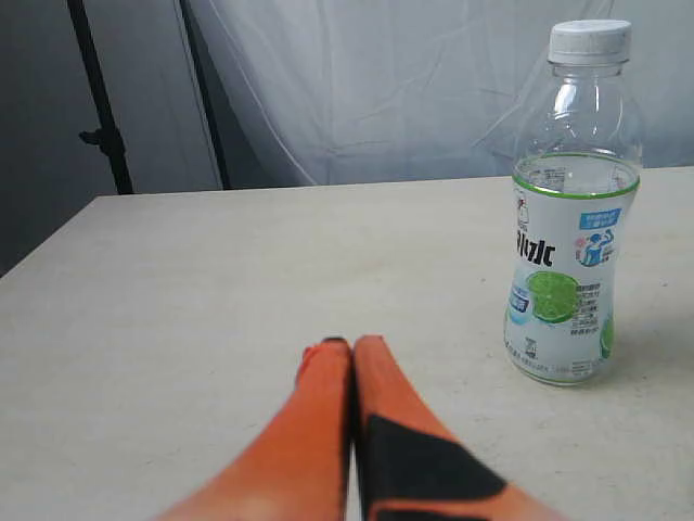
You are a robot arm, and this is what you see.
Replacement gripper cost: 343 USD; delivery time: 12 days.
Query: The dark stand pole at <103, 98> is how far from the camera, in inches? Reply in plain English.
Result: By my estimate, the dark stand pole at <103, 98> is 31.0 in from the camera.
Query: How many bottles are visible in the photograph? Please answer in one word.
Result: One
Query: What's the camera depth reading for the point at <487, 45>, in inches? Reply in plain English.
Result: From the lens, the point at <487, 45> is about 28.6 in away.
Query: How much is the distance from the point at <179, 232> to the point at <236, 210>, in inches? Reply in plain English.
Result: The distance of the point at <179, 232> from the point at <236, 210> is about 3.2 in.
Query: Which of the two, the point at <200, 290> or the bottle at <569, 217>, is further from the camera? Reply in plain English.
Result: From the camera's viewpoint, the farther of the point at <200, 290> and the bottle at <569, 217> is the point at <200, 290>.
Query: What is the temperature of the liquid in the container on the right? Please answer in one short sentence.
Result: The temperature of the liquid cannot be determined from the photograph.
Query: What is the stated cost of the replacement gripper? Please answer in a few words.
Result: 343 USD
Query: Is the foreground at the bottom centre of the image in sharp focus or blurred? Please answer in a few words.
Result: Blurred
